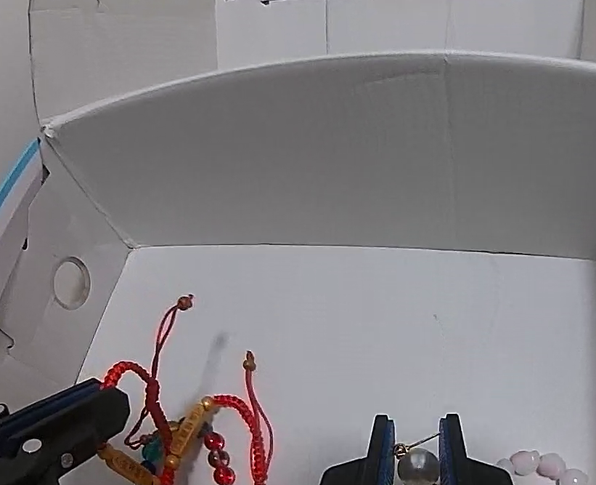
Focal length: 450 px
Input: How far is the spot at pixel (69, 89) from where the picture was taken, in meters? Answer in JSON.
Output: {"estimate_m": 0.271}
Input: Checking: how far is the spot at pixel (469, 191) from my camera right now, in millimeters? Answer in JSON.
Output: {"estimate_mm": 208}
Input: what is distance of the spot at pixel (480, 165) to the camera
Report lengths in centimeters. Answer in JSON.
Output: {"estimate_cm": 19.3}
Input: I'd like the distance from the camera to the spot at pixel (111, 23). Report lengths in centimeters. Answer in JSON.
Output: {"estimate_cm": 29.9}
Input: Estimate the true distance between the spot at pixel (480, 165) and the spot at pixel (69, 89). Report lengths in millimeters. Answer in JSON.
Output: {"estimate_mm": 268}
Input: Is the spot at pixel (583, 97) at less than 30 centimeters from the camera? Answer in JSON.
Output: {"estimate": true}
